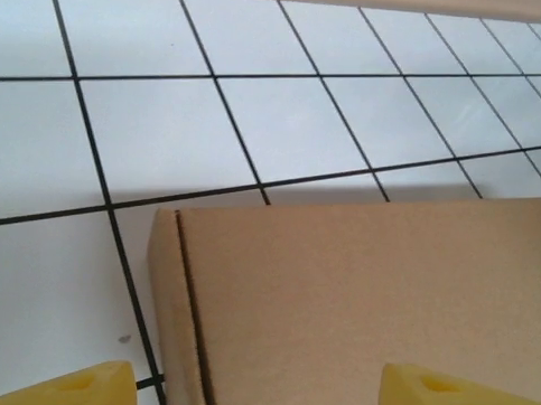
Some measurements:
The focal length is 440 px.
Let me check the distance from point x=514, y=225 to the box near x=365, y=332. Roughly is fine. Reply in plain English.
About 0.15 metres, straight-line.

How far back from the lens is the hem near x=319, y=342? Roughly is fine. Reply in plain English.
The camera can't see the hem from here.

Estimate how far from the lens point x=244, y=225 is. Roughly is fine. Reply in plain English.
Roughly 0.22 metres from the viewpoint.

